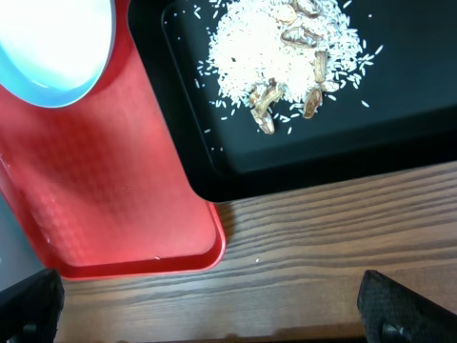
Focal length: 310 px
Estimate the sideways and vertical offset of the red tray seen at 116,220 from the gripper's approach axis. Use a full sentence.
To center the red tray seen at 116,220 on the tool axis, the gripper moves 4.7 in to the left and 5.7 in down.
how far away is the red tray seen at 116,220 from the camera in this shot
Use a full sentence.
The picture puts the red tray seen at 116,220 at a depth of 15.2 in.
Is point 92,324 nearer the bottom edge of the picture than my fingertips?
Yes.
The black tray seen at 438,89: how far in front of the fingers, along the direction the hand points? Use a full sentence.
Along where the gripper points, the separation between its tips and the black tray seen at 438,89 is 6.3 in.
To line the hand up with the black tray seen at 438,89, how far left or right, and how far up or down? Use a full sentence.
The planar move that aligns the end effector with the black tray seen at 438,89 is 6.6 in to the right and 1.3 in up.
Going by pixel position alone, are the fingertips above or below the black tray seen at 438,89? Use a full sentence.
The fingertips appear below the black tray seen at 438,89 in the photo.
